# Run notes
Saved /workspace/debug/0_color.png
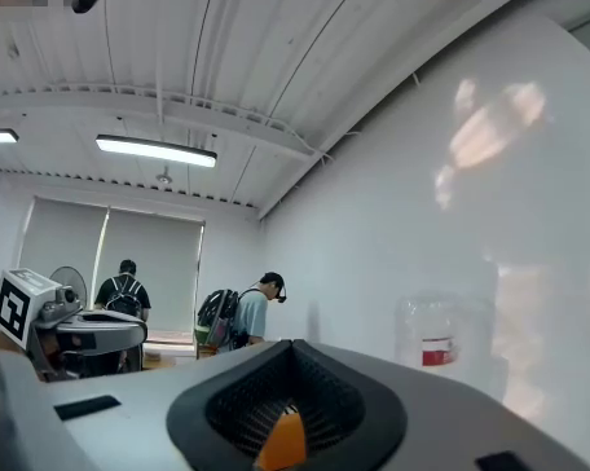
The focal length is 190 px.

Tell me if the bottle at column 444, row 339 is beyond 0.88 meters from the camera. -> nope
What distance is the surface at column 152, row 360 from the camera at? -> 1.55 meters
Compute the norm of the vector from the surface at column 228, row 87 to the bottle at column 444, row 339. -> 1.94 meters
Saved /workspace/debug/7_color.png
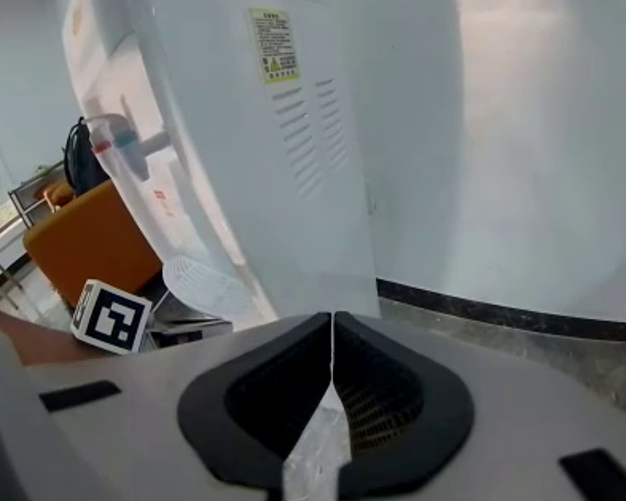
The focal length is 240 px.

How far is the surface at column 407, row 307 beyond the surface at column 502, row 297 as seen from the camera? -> 0.17 meters
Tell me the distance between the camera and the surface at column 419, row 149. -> 0.38 meters
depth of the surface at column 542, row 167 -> 0.28 meters
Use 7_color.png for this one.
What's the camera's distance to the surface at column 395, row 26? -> 0.25 meters
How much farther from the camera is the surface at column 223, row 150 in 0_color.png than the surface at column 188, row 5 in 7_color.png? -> 1.85 meters
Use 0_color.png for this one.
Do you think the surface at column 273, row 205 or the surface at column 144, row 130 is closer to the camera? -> the surface at column 144, row 130
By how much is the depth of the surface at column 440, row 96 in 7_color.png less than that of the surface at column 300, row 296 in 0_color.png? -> 1.60 meters
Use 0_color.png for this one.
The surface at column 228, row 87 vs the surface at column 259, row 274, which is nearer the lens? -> the surface at column 228, row 87
